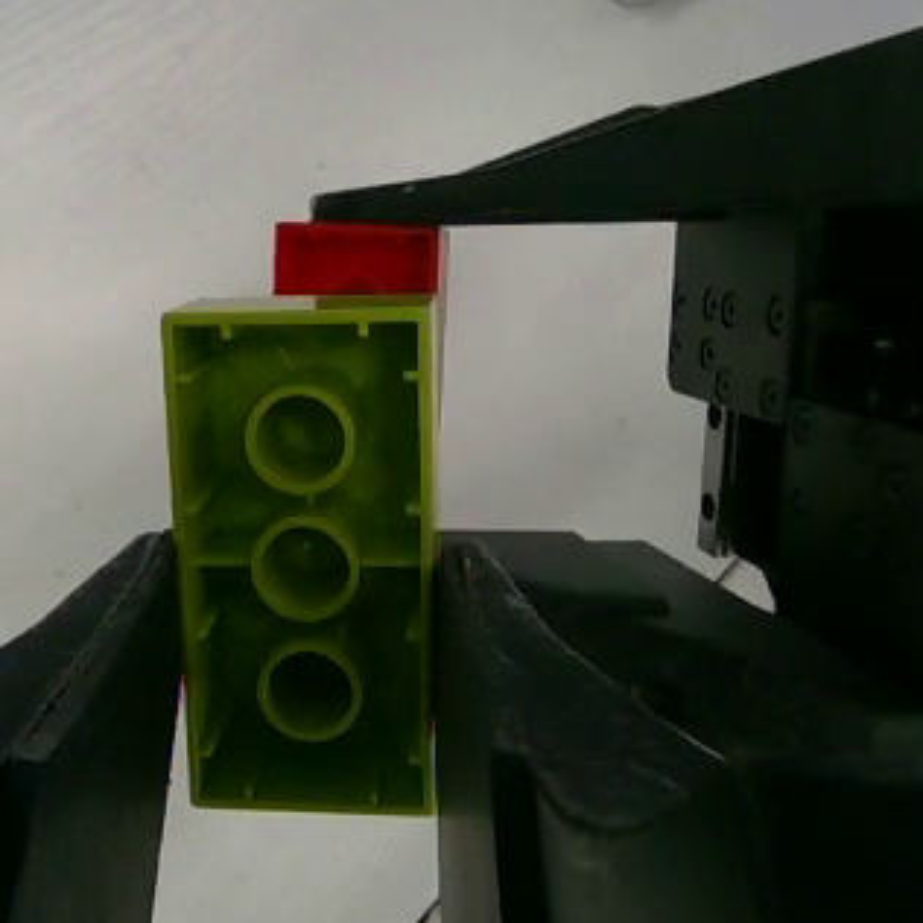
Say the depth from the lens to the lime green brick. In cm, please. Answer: Judging by eye, the lime green brick is 13.5 centimetres from the camera.
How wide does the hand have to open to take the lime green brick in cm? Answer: To fit around the lime green brick, the fingers should spread 3.1 centimetres.
